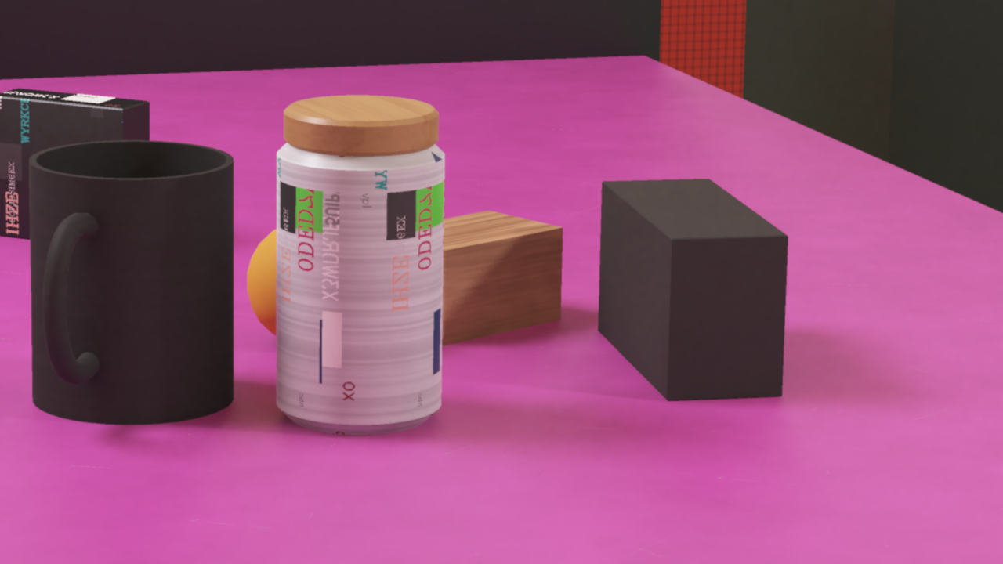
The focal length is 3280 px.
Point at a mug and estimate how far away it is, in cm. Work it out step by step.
Location: (132, 281)
Edge pixels: (30, 282), (233, 282)
Span in pixels = 233 - 30 = 203 px
Real span ≈ 8.7 cm
Distance from the camera = focal length * real span / span in pixels = 3280 * 8.7 / 203 = 140.6 cm
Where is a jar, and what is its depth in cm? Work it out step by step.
Location: (360, 264)
Edge pixels: (359, 434), (361, 96)
Span in pixels = sqrt((361 - 359)^2 + (434 - 96)^2) = 338 px
Real span ≈ 14.5 cm
Distance from the camera = focal length * real span / span in pixels = 3280 * 14.5 / 338 = 140.7 cm
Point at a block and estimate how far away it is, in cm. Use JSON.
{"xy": [693, 288], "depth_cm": 145.0}
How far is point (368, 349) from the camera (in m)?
1.38
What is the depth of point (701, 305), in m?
1.45
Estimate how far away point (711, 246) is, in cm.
144.7
